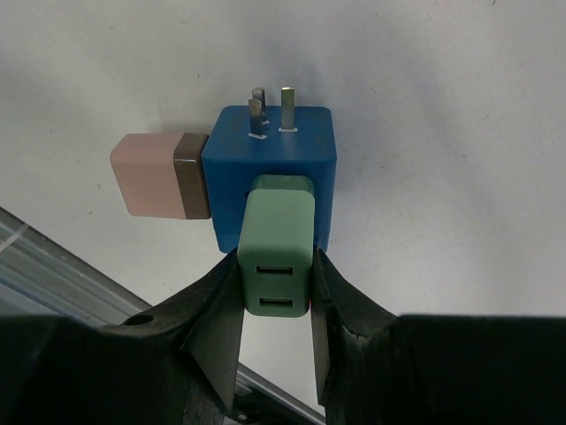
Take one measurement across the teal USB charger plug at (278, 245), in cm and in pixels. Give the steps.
Real size ~ 2.6 cm
Edges: (239, 243), (312, 247)
Apparent size = sqrt((312 - 239)**2 + (247 - 243)**2) = 73 px
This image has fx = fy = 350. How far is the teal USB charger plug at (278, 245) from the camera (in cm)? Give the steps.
Distance from the camera = focal length * real size / apparent size = 350 * 2.6 / 73 = 12.5 cm
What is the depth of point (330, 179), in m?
0.155
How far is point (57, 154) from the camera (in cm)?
21.7
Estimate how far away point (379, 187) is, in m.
0.224
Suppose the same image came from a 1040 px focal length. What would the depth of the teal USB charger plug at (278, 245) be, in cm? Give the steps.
Distance from the camera = focal length * real size / apparent size = 1040 * 2.6 / 73 = 37.0 cm
